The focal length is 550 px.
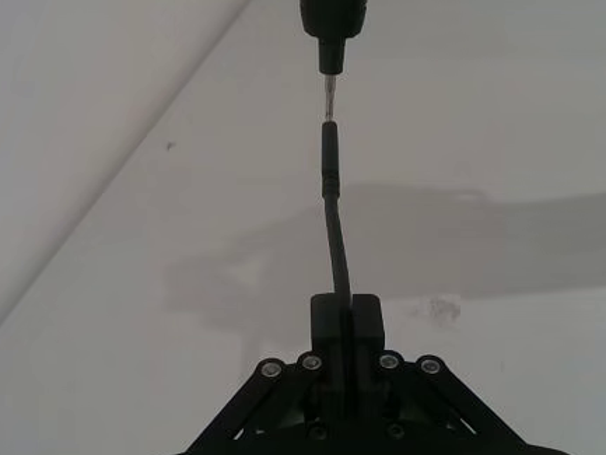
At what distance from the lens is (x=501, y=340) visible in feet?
0.964

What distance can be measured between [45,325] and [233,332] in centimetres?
14.1

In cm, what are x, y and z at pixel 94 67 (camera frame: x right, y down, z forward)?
(-17.9, -13.7, 48.3)

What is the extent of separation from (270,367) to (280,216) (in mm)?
256

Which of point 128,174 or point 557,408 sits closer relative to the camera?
point 557,408

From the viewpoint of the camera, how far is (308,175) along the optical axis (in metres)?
0.424

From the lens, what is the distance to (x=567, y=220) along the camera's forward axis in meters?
0.348

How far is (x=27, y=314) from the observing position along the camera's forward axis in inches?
15.50

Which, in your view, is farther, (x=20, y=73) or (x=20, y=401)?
(x=20, y=73)

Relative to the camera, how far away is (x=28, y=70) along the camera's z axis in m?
0.427

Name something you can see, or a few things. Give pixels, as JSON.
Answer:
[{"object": "cable", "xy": [336, 245]}]

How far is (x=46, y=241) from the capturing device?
451mm

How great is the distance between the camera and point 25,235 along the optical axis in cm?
43.6

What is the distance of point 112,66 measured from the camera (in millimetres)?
500

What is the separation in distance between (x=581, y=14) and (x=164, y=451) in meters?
0.540

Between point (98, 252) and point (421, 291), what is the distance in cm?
24.6

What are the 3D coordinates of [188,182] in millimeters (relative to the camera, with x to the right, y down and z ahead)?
(-93, -36, 454)

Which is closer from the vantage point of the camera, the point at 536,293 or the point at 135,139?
the point at 536,293
